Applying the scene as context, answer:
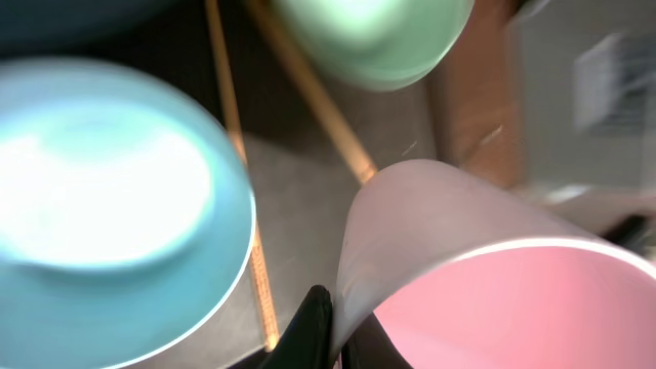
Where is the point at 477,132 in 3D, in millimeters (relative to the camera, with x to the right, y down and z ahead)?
(125, -45, 282)

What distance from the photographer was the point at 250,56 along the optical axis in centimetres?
18.5

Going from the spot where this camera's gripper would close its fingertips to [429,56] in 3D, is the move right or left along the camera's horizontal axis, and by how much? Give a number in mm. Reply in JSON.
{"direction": "right", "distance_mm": 56}

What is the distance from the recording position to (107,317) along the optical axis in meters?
0.152

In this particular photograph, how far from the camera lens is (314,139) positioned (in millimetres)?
212

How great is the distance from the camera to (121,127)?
16.2cm

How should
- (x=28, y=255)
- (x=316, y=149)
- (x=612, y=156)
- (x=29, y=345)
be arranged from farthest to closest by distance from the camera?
(x=612, y=156), (x=316, y=149), (x=28, y=255), (x=29, y=345)

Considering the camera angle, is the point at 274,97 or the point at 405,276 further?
the point at 274,97

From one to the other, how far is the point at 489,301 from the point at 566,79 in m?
0.225

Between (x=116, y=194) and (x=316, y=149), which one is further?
(x=316, y=149)

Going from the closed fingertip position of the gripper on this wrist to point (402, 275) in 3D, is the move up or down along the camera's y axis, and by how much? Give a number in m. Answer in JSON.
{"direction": "up", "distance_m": 0.017}

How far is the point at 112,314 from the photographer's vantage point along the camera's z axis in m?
0.155

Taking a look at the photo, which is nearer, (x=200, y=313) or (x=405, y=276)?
(x=405, y=276)

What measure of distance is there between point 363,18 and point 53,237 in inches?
8.15

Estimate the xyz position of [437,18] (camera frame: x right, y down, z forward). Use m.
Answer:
(0.063, -0.098, 0.196)

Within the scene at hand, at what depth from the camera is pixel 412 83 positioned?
24.0 cm

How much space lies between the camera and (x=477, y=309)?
116 mm

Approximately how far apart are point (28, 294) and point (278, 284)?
0.405 feet

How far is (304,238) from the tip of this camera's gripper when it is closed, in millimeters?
127

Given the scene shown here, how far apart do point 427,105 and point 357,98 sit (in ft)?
0.201

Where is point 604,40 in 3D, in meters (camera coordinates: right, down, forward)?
(0.188, -0.100, 0.227)

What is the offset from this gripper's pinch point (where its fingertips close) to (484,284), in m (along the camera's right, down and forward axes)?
(0.055, 0.001, 0.021)

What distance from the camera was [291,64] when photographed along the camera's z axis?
0.645 ft

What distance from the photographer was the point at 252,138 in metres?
0.194

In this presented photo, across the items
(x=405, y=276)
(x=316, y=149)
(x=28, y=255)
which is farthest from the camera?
(x=316, y=149)

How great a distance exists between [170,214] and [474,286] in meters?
0.151
